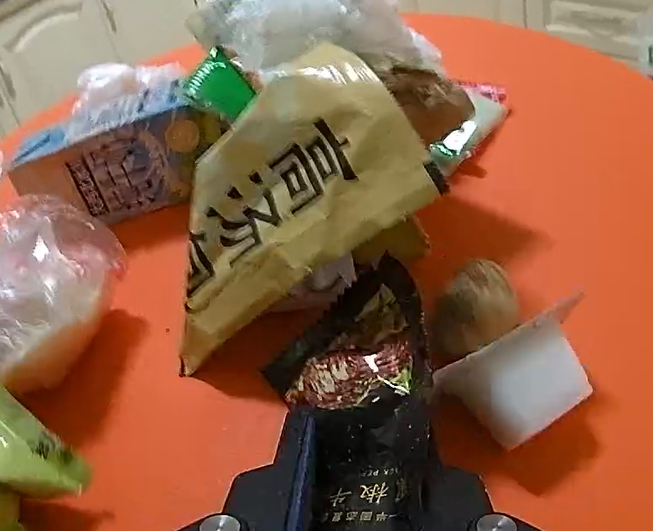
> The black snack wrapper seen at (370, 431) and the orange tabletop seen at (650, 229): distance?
Approximately 5.2 inches.
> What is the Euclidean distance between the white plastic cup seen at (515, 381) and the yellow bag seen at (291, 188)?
They're about 2.7 inches apart.
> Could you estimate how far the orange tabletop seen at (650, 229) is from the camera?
Depth: 6.3 inches.
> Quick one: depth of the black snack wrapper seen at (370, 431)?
About 3.9 inches.
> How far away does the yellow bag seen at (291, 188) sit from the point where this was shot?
Estimated at 4.9 inches.
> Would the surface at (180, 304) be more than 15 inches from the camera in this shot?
no
